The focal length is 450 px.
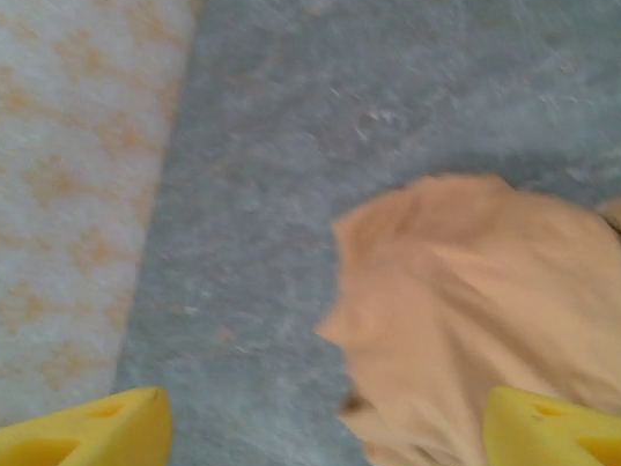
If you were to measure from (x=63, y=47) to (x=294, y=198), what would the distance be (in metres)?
0.317

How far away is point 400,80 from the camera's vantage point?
348 millimetres

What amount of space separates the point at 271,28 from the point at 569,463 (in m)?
0.465

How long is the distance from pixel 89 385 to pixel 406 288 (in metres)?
0.508

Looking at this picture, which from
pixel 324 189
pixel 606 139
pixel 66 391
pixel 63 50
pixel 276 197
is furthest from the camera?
pixel 66 391

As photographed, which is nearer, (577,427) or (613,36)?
(577,427)

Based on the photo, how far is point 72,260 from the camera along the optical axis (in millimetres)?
534

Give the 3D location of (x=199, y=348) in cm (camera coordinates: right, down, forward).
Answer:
(-10.9, 11.4, 44.6)

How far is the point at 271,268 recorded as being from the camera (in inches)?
15.85

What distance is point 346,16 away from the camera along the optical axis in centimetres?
39.4

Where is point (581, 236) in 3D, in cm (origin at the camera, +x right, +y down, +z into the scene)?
(12.4, 0.2, 20.1)

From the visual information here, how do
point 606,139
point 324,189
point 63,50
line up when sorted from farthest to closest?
point 63,50 > point 324,189 > point 606,139

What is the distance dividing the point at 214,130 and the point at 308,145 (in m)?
0.137

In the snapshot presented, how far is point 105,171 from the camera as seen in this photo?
547 mm

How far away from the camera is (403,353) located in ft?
0.683

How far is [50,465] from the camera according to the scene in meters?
0.072

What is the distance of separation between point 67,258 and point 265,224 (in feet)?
0.879

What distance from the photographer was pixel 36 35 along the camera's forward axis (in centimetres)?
47.2

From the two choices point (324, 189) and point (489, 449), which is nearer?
point (489, 449)

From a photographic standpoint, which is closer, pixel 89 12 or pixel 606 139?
pixel 606 139

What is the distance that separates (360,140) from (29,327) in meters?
0.423

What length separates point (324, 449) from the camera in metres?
0.340

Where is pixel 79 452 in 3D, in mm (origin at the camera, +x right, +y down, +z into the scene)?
(-34, 32, 66)
